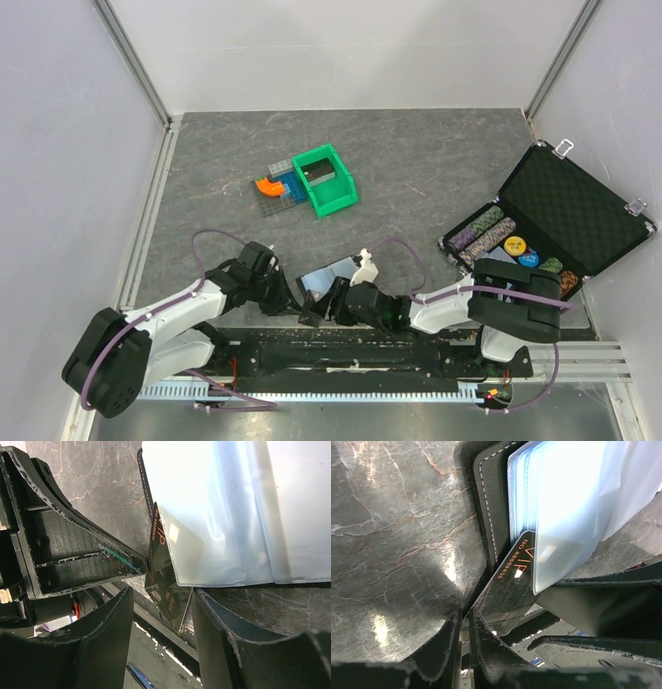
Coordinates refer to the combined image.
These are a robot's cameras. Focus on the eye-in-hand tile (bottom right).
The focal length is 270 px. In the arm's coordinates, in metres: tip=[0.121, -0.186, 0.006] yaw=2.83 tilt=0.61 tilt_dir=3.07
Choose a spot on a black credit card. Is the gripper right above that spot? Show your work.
Black credit card: pixel (511, 585)
Where the gripper would land: (462, 609)
Offset right in the picture ≈ 0.027 m
Offset up in the picture ≈ 0.012 m
Picture right, in the arm's axes = (cos(yaw), sin(yaw)) = (cos(2.83), sin(2.83)) = (-0.952, 0.307)
Picture up, in the arm's axes = (-sin(yaw), cos(yaw)) = (-0.307, -0.952)
Move = offset right × picture right + offset up × picture up = 0.027 × (-0.952, 0.307) + 0.012 × (-0.307, -0.952) = (-0.029, -0.003) m
Goal = tip + move = (0.121, -0.186) + (-0.029, -0.003) = (0.092, -0.189) m
Length of the move = √((-0.029)² + (-0.003)²) = 0.029 m
Lined up (within 0.02 m)? 0.029 ≥ 0.02, so no
